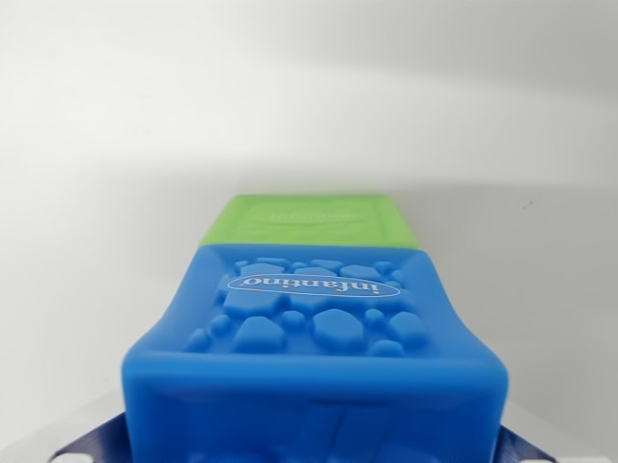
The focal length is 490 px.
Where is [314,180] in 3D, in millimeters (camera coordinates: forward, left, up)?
(168, 1, 18)

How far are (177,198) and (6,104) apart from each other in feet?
0.20

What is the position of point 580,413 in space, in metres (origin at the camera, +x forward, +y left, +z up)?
(0.195, -0.105, -0.071)

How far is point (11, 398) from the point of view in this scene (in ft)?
0.64

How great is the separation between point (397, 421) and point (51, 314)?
0.16 meters

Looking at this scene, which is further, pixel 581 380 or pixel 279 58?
pixel 581 380

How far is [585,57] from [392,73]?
0.202ft

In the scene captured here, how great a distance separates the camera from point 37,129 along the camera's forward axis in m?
0.16

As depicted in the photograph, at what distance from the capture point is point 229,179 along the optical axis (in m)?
0.17

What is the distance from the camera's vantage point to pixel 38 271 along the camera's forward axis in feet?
0.58

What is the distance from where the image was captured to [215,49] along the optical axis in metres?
0.16

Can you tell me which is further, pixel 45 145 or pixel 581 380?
pixel 581 380

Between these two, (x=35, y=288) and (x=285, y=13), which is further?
(x=35, y=288)

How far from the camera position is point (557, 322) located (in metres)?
0.18

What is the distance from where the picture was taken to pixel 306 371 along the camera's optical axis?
70 millimetres

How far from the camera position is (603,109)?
162mm

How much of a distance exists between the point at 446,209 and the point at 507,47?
5.5 cm

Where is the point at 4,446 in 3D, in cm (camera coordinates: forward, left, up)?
(20.0, 12.7, -8.7)

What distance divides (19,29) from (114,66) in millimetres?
31

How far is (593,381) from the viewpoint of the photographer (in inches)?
7.49

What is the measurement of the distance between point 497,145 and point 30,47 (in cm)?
15.5
